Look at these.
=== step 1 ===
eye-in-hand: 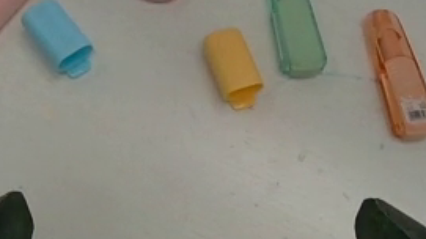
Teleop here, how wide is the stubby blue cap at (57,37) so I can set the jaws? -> 2.4 centimeters.
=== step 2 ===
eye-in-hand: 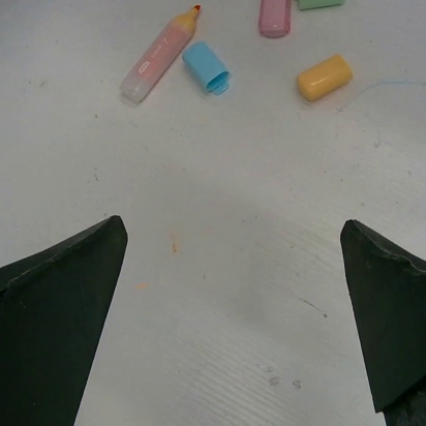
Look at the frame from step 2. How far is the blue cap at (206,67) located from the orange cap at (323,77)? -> 9.5 centimeters.
